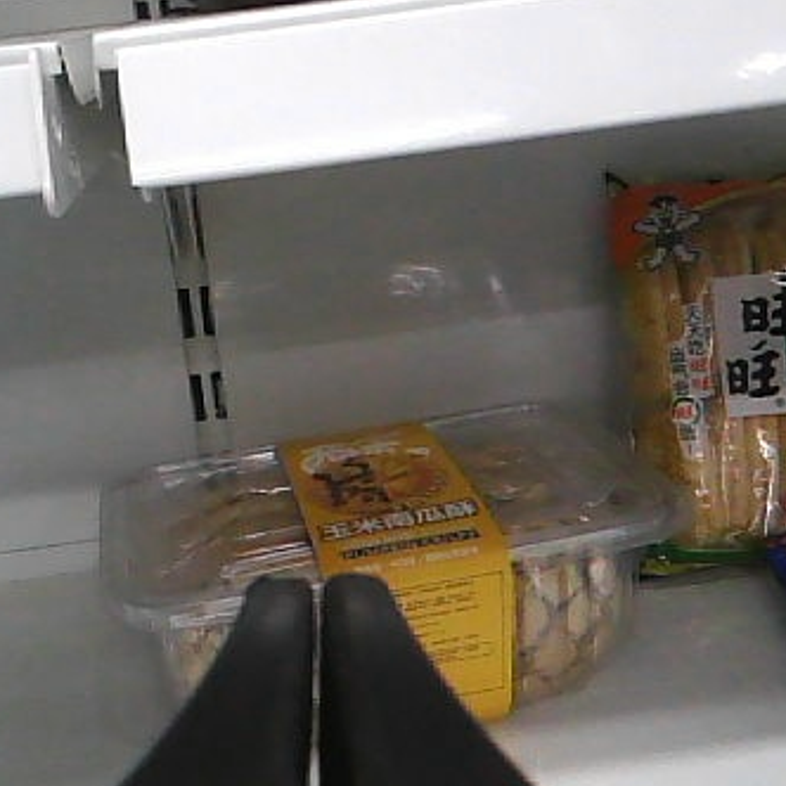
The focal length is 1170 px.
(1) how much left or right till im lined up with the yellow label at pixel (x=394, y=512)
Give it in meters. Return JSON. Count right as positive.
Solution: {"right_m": 0.036}
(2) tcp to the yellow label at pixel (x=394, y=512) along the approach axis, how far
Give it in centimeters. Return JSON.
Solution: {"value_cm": 32.4}
